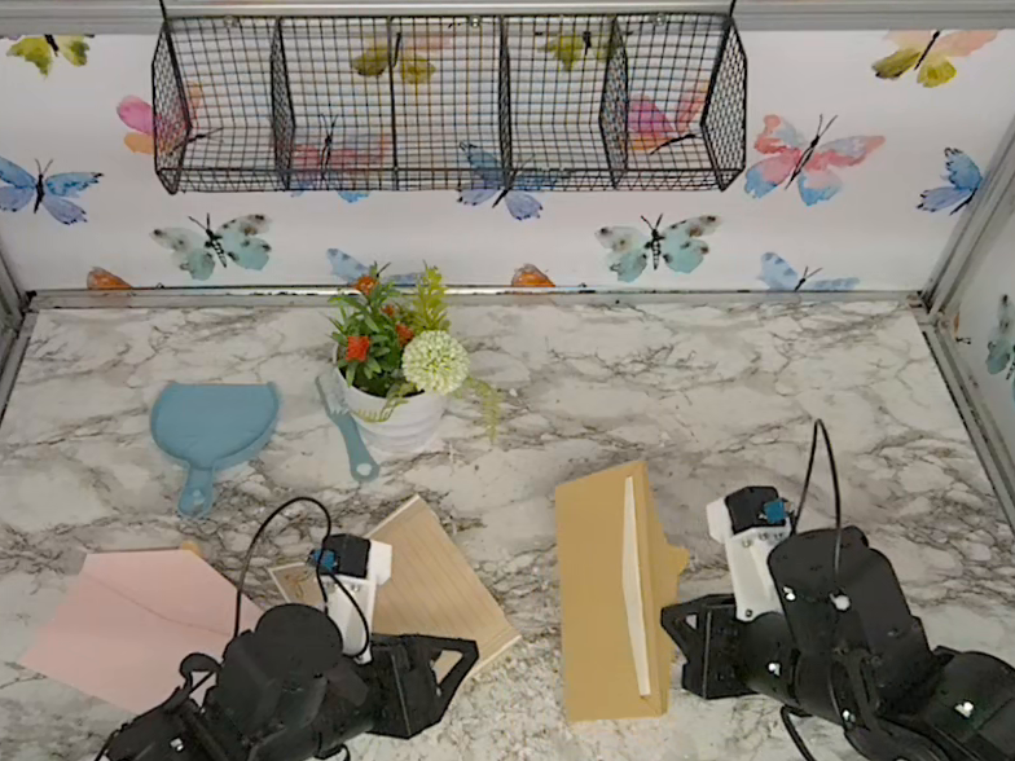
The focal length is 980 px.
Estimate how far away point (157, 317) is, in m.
1.226
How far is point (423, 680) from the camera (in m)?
0.703
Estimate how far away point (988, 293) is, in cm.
118.7
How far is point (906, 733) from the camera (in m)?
0.546
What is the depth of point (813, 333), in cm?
120.7
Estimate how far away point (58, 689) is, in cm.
91.8
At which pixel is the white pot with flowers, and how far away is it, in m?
(396, 359), 0.969 m
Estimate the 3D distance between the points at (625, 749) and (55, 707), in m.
0.526
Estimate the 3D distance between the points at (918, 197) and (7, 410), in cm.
110.6
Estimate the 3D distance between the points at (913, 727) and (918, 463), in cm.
61.4
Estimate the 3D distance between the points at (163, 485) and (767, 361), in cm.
72.1
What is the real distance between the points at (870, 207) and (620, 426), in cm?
41.1
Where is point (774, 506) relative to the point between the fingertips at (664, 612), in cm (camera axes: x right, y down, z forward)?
5.6, -9.6, -9.2
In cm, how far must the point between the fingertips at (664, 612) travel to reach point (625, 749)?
17.5
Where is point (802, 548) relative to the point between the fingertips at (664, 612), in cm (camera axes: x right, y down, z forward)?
4.4, -7.9, -17.2
